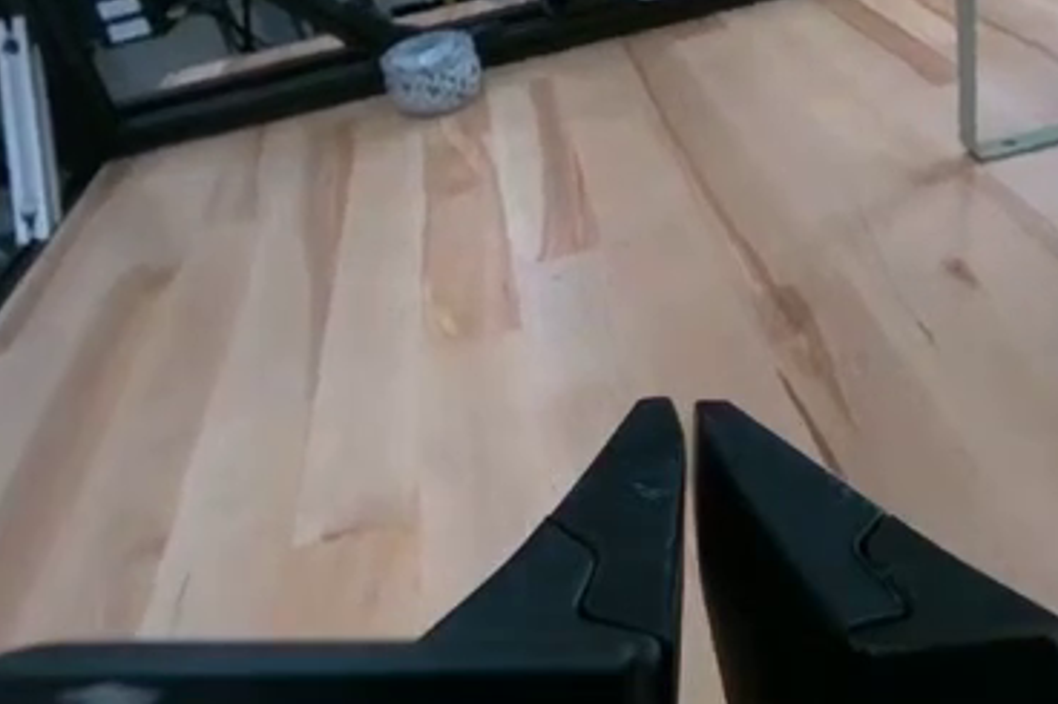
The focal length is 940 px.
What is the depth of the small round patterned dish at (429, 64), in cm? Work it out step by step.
True size ≈ 6.1 cm
Edge pixels: (386, 85), (478, 62)
Size in pixels = √((478 - 386)² + (85 - 62)²) = 95 px
Distance from the camera = focal length · true size / size in pixels = 940 · 6.1 / 95 = 60.4 cm
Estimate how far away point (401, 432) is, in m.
0.35
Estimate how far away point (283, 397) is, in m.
0.38
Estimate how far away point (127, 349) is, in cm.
43.2
